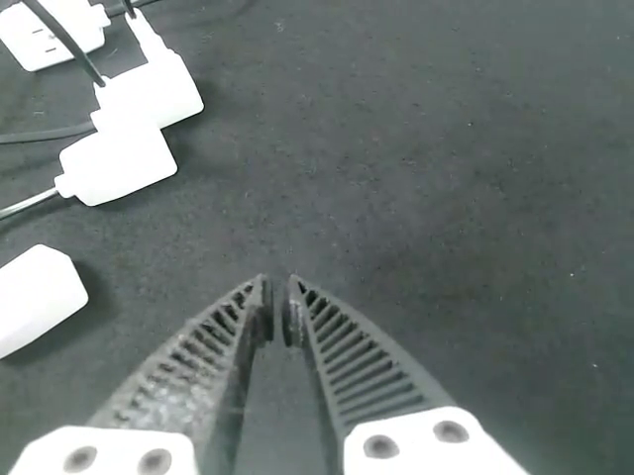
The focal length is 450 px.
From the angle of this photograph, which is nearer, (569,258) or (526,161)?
(569,258)

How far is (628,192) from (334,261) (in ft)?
0.47

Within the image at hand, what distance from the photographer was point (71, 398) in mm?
191

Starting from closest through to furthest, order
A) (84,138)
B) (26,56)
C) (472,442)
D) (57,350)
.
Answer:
(472,442) → (57,350) → (84,138) → (26,56)

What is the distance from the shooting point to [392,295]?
7.89 inches

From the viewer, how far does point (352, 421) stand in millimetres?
83

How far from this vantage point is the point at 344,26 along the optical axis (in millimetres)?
266

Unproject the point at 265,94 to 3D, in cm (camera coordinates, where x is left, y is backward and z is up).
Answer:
(2.5, -24.9, 7.5)

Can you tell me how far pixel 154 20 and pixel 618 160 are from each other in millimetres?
269

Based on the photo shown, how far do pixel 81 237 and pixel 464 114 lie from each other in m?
0.20

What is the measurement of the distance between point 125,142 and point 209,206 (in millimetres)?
50

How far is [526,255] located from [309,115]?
12.8cm

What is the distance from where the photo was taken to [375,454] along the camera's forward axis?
0.08 metres

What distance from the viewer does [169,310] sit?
0.20 metres

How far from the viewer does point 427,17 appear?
26.5cm

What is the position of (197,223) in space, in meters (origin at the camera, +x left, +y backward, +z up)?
(0.055, -0.220, 0.003)

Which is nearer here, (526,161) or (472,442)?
(472,442)

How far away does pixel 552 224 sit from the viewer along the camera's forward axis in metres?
0.21

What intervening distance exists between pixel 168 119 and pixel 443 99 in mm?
146

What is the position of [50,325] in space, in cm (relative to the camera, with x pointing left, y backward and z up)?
(11.4, -19.7, -4.1)

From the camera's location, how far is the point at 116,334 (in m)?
0.20

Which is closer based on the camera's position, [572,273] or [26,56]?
[572,273]

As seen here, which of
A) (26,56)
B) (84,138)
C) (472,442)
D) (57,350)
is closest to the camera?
(472,442)
